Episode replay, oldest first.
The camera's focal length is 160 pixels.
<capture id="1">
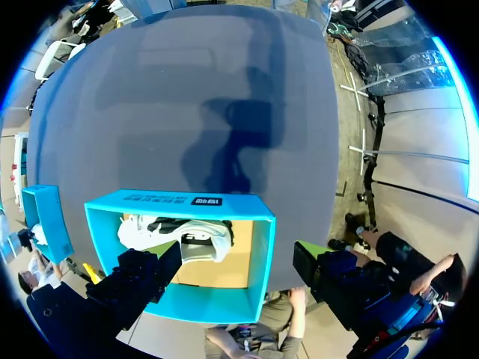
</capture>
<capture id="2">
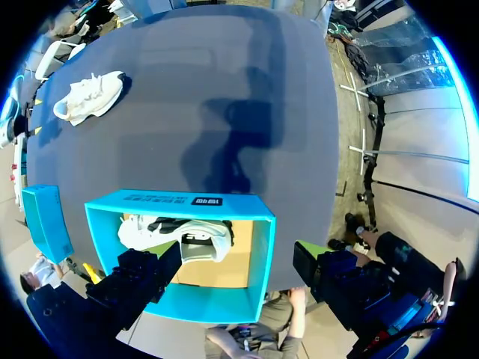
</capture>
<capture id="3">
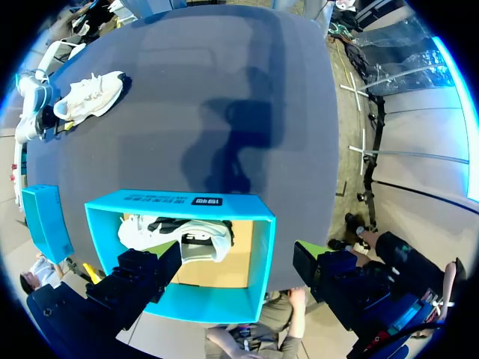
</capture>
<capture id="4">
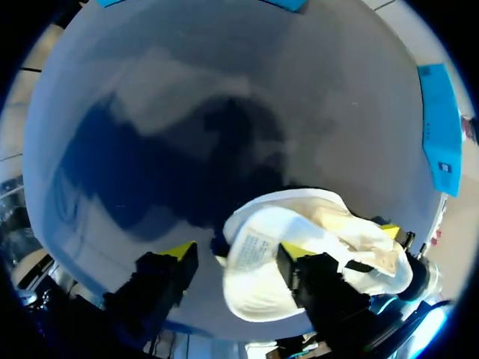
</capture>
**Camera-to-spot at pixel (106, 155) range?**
Somewhere near 13.3 cm.

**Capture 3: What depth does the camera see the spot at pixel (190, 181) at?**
It's about 35.5 cm away.

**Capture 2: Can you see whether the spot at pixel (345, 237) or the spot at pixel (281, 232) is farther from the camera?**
The farther one is the spot at pixel (345, 237).

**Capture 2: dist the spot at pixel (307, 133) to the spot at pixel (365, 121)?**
150.7 cm

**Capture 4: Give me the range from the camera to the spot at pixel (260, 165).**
15.1 cm or so.

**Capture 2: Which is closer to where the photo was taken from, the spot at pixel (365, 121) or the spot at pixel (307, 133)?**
That's the spot at pixel (307, 133).

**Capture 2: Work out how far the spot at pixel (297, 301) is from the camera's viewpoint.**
Roughly 64.9 cm.

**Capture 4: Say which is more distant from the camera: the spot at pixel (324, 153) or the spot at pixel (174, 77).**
It would be the spot at pixel (324, 153).

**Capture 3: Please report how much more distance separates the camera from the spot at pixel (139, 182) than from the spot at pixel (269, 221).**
Around 10.1 cm deeper.

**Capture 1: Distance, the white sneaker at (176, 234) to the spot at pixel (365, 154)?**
My estimate is 171.8 cm.

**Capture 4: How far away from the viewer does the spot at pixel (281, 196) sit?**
The spot at pixel (281, 196) sits about 14.0 cm away.

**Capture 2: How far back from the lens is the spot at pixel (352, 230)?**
It's about 131.7 cm away.

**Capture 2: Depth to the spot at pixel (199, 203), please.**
Estimated at 28.2 cm.

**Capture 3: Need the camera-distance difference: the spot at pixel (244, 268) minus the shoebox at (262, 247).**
I'd say 11.4 cm.

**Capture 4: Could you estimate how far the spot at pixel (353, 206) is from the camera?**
About 17.6 cm from the camera.

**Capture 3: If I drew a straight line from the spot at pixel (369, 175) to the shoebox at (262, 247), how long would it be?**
I get 160.3 cm.

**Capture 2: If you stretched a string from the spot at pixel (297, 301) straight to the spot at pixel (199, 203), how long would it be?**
About 82.6 cm.

